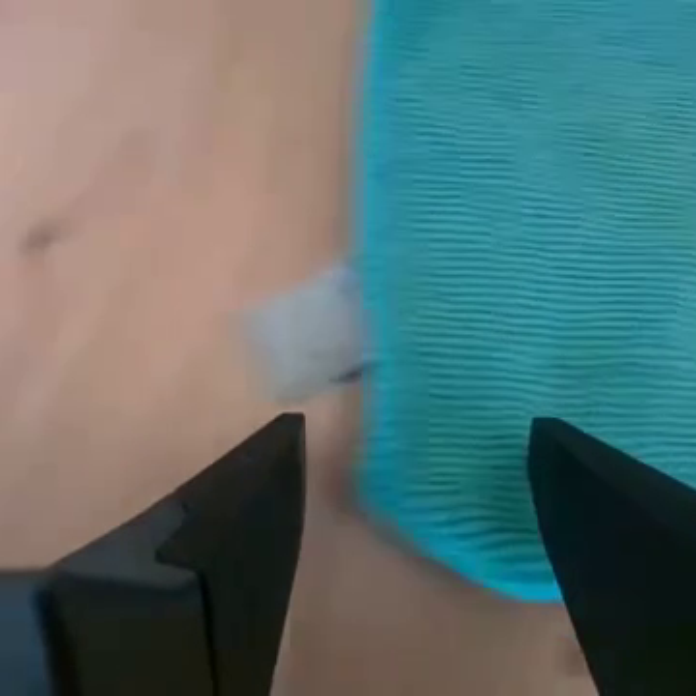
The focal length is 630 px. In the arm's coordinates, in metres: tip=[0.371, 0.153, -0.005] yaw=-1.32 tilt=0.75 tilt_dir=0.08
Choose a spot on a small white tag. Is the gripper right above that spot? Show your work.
Small white tag: at (306, 329)
Spot straight below the gripper: (422, 461)
Offset right in the picture ≈ -0.022 m
Offset up in the picture ≈ 0.023 m
Picture right, in the arm's axes = (cos(yaw), sin(yaw)) = (cos(-1.32), sin(-1.32)) = (0.248, -0.969)
Picture up, in the arm's axes = (-sin(yaw), cos(yaw)) = (0.969, 0.248)
Move = offset right × picture right + offset up × picture up = -0.022 × (0.248, -0.969) + 0.023 × (0.969, 0.248) = (0.017, 0.027) m
Target = tip + move = (0.371, 0.153) + (0.017, 0.027) = (0.388, 0.180) m
Distance to move = √(0.017² + 0.027²) = 0.032 m
Lined up (within 0.02 m)? 0.032 ≥ 0.02, so no
